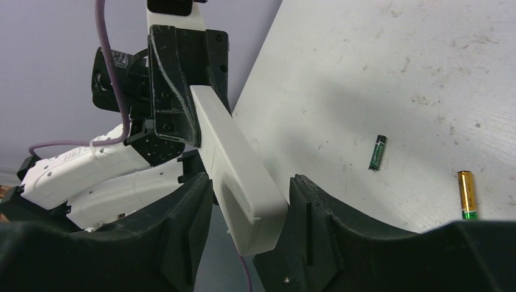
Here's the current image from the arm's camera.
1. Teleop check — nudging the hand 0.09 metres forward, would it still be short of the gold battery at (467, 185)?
No
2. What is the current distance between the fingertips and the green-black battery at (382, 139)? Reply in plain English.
The Euclidean distance from the gripper fingertips to the green-black battery at (382, 139) is 22.6 centimetres.
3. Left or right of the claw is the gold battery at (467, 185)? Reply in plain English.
To bring the tool in line with the gold battery at (467, 185), nudge it right.
